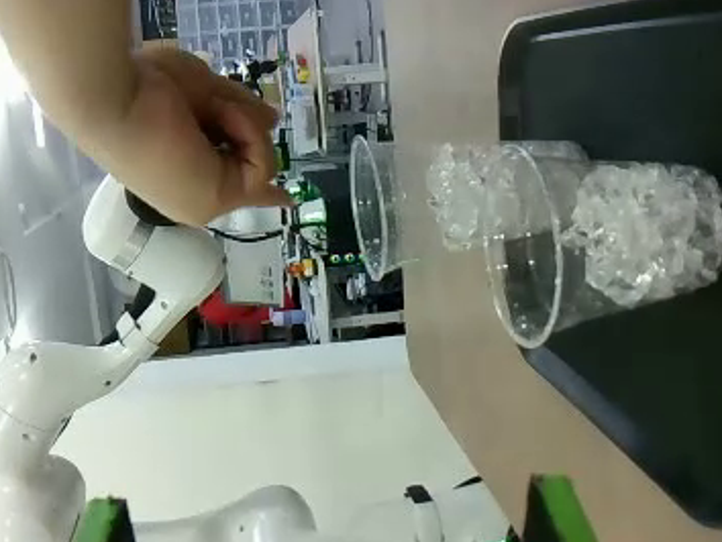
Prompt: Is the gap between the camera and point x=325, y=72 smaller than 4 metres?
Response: Yes

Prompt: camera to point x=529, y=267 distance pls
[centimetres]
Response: 36.6 centimetres

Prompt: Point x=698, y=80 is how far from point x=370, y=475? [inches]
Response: 72.7 inches

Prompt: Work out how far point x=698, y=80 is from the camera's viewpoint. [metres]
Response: 0.334 metres

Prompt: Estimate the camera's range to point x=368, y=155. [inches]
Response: 18.6 inches

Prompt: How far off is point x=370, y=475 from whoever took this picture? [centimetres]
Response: 204.5 centimetres

